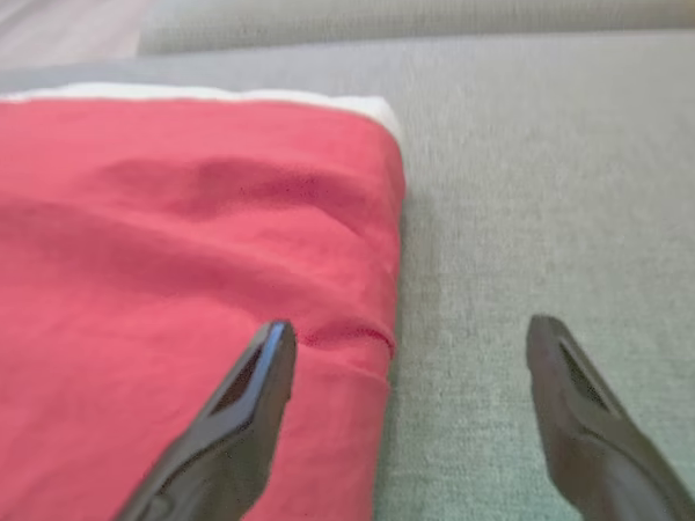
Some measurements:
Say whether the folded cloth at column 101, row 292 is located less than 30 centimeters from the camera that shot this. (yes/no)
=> yes
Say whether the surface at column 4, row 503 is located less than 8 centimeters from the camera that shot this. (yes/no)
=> no
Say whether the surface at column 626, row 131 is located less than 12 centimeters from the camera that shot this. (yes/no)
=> no
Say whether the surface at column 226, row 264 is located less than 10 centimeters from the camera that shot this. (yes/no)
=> no
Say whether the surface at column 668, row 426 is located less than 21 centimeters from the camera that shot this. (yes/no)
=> yes
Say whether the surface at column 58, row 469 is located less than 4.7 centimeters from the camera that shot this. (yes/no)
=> no
